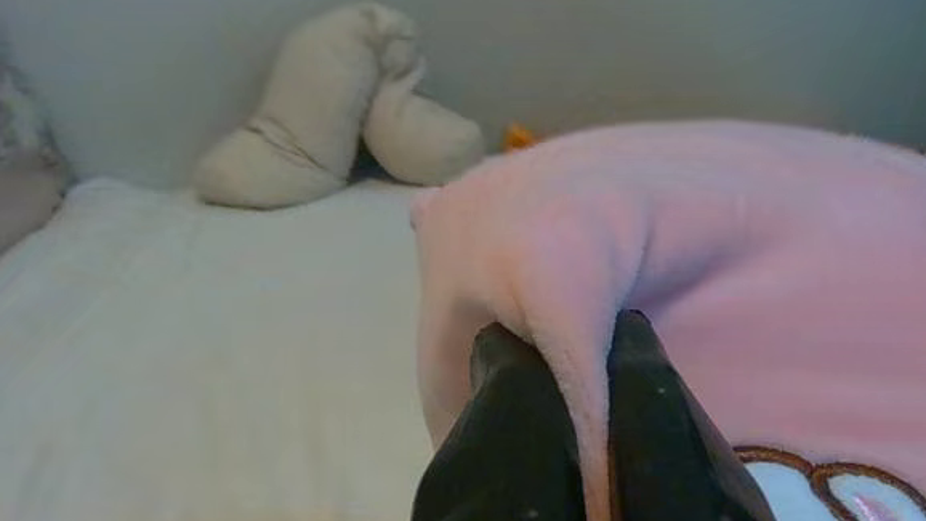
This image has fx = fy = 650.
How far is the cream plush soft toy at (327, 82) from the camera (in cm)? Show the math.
Real size ~ 25.9 cm
Opposite edges: (318, 18), (343, 185)
Apparent size = sqrt((343 - 318)**2 + (185 - 18)**2) = 169 px
Depth = focal length * real size / apparent size = 650 * 25.9 / 169 = 99.6 cm
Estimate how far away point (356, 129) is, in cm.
103.7
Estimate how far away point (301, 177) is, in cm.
100.5
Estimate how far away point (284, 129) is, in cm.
100.1
